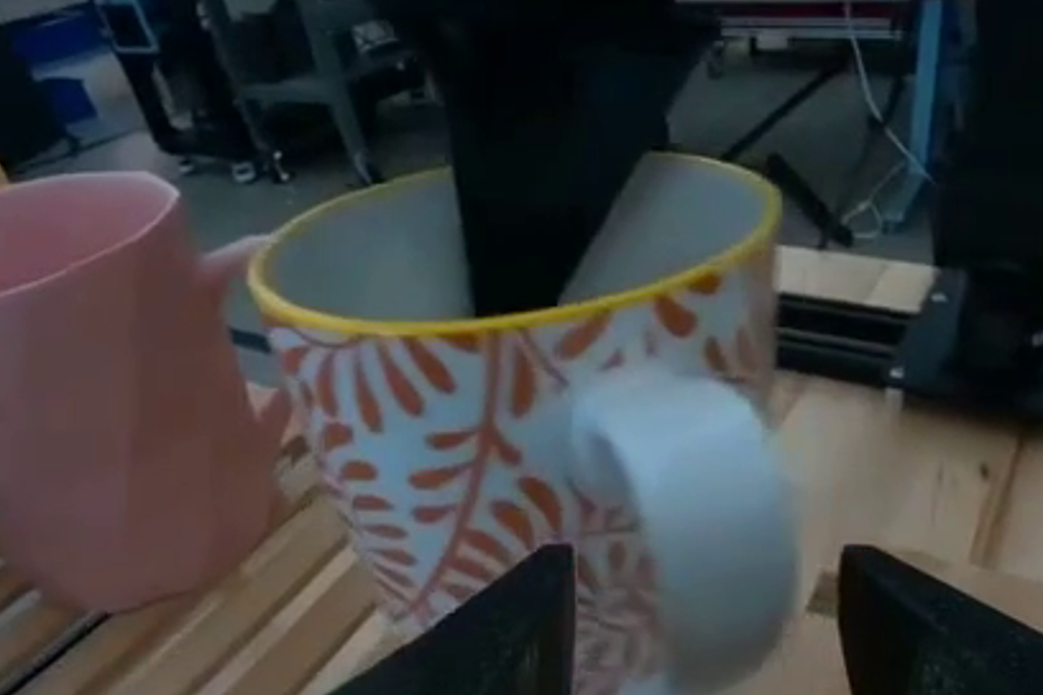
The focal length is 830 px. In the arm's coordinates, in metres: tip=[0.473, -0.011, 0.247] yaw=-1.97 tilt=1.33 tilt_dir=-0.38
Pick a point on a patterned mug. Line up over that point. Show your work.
Patterned mug: at (525, 440)
Spot straight below the gripper: (721, 590)
Gap right in the image ≈ -0.025 m
Gap up in the image ≈ 0.009 m
Image right, in the arm's axes = (cos(yaw), sin(yaw)) = (cos(-1.97), sin(-1.97)) = (-0.389, -0.921)
Image up, in the arm's axes = (-sin(yaw), cos(yaw)) = (0.921, -0.389)
Move = gap right * image right + gap up * image up = -0.025 * (-0.389, -0.921) + 0.009 * (0.921, -0.389) = (0.018, 0.020) m
New position = tip + move = (0.473, -0.011) + (0.018, 0.020) = (0.491, 0.009) m
Length of the move = sqrt(0.018^2 + 0.020^2) = 0.027 m
Lined up to begin with (within 0.02 m)? 0.027 >= 0.02, so no
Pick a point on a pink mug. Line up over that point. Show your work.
Pink mug: at (42, 376)
Spot straight below the gripper: (721, 590)
Gap right in the image ≈ -0.144 m
Gap up in the image ≈ 0.077 m
Image right, in the arm's axes = (cos(yaw), sin(yaw)) = (cos(-1.97), sin(-1.97)) = (-0.389, -0.921)
Image up, in the arm's axes = (-sin(yaw), cos(yaw)) = (0.921, -0.389)
Move = gap right * image right + gap up * image up = -0.144 * (-0.389, -0.921) + 0.077 * (0.921, -0.389) = (0.127, 0.103) m
New position = tip + move = (0.473, -0.011) + (0.127, 0.103) = (0.600, 0.092) m
Length of the move = sqrt(0.127^2 + 0.103^2) = 0.164 m
Lined up to begin with (within 0.02 m)? 0.164 >= 0.02, so no
